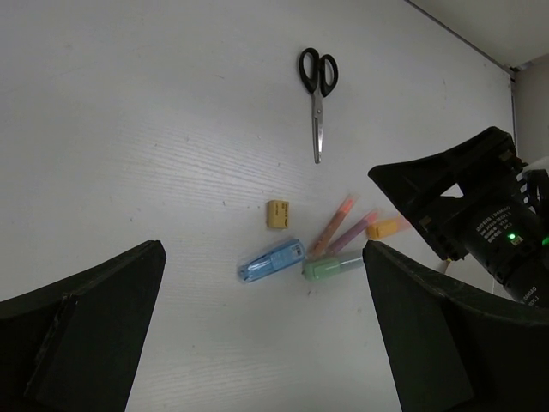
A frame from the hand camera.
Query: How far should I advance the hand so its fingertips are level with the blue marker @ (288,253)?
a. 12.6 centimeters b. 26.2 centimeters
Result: a. 12.6 centimeters
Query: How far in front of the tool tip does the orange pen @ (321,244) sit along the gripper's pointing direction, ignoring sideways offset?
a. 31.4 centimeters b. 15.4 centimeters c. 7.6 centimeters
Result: b. 15.4 centimeters
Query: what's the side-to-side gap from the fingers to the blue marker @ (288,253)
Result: right by 2.0 centimeters
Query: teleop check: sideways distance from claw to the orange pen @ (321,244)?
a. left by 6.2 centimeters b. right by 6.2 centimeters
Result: b. right by 6.2 centimeters
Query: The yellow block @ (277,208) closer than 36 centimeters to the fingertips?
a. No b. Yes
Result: b. Yes
